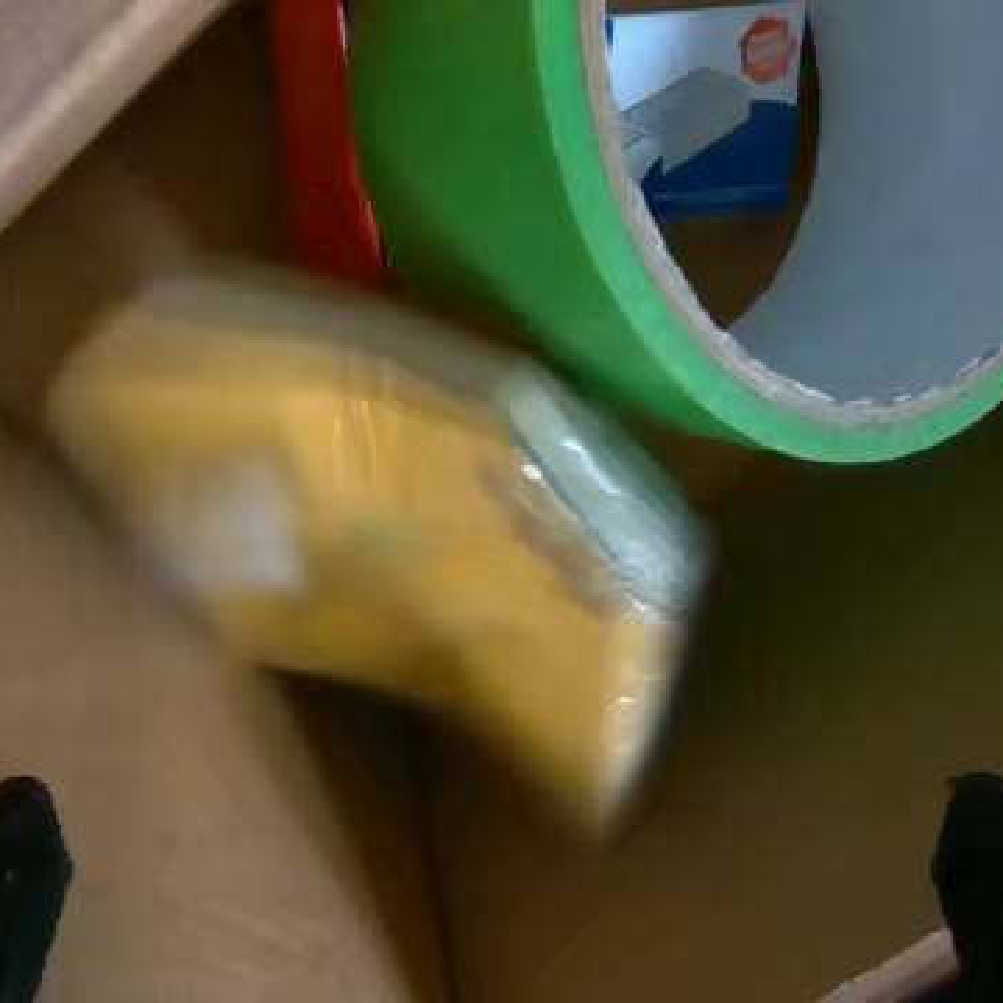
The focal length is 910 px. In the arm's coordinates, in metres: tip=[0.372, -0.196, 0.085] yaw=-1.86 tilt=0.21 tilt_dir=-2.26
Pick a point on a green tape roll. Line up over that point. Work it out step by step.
Green tape roll: pixel (984, 93)
Where the gripper would land: (452, 606)
Error right in the picture ≈ 0.078 m
Error up in the picture ≈ 0.064 m
Picture right, in the arm's axes = (cos(yaw), sin(yaw)) = (cos(-1.86), sin(-1.86)) = (-0.285, -0.958)
Picture up, in the arm's axes = (-sin(yaw), cos(yaw)) = (0.958, -0.285)
Move = error right × picture right + error up × picture up = 0.078 × (-0.285, -0.958) + 0.064 × (0.958, -0.285) = (0.039, -0.093) m
Target = tip + move = (0.372, -0.196) + (0.039, -0.093) = (0.411, -0.289) m
Length of the move = √(0.039² + (-0.093)²) = 0.101 m
Lined up to begin with (within 0.02 m)? 0.101 ≥ 0.02, so no
